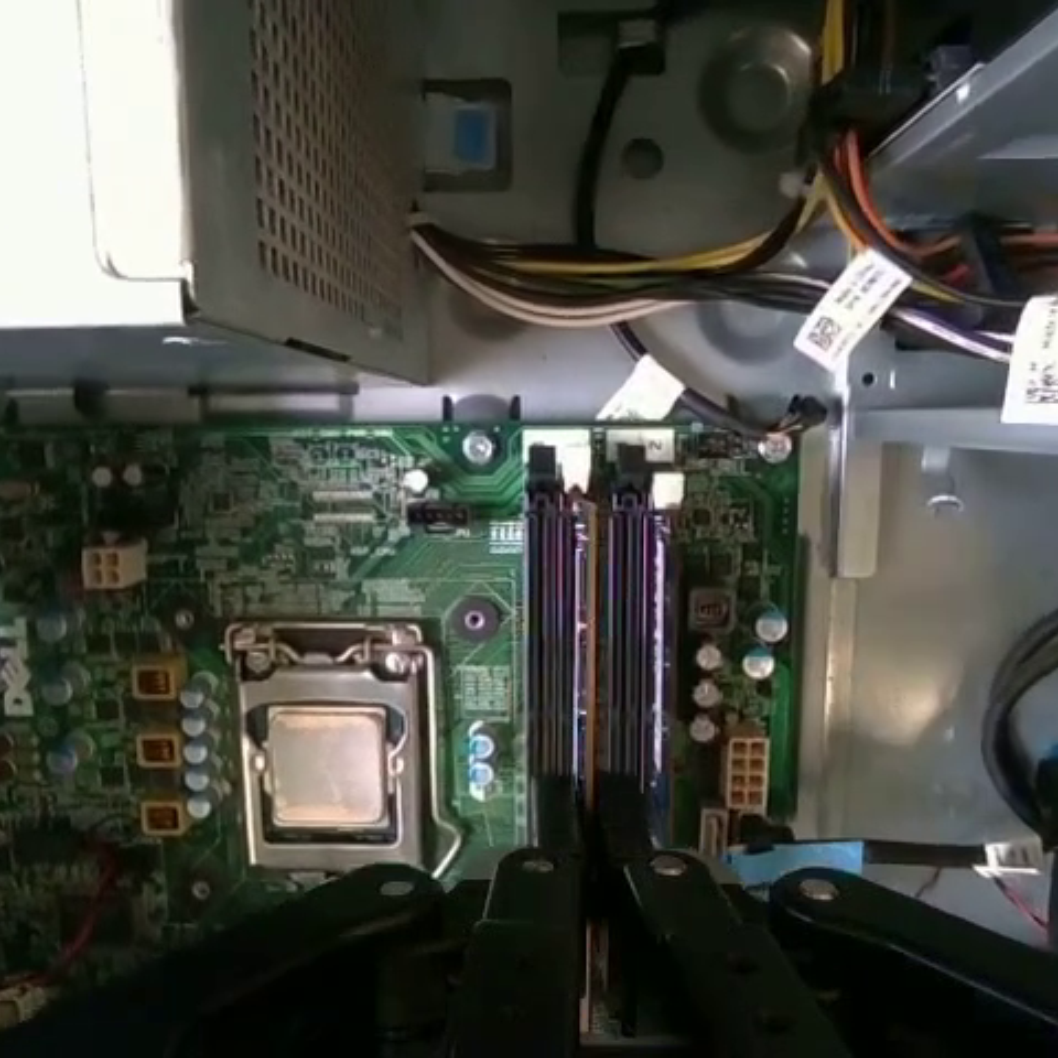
Does the square silver processor chip come in wider than 2 cm?
Yes
What should the robot do to move the square silver processor chip at <327, 750> to where the green motherboard at <210, 666> is? Give the distances along the camera's left/right, up/down and forward/back. [centimetres] No need to be exact. Use signs: + is right and up and forward.
(-3, 2, 0)
